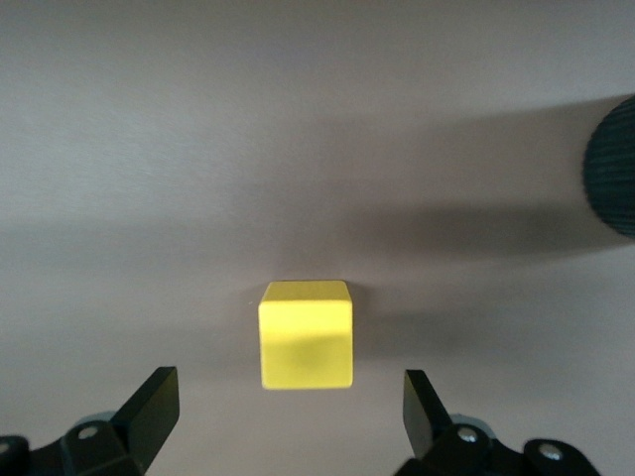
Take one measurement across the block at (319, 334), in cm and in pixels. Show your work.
True size ≈ 4.9 cm
Endpoints: (259, 334), (352, 334)
Size in pixels = 352 - 259 = 93 px
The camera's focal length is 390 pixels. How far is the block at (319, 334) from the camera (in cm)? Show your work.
Depth = focal length * true size / size in pixels = 390 * 4.9 / 93 = 20.5 cm
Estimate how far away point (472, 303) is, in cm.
25.6
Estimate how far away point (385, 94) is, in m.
0.239
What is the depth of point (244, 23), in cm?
23.3
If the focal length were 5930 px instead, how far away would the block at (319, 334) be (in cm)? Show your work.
Depth = focal length * true size / size in pixels = 5930 * 4.9 / 93 = 312.4 cm
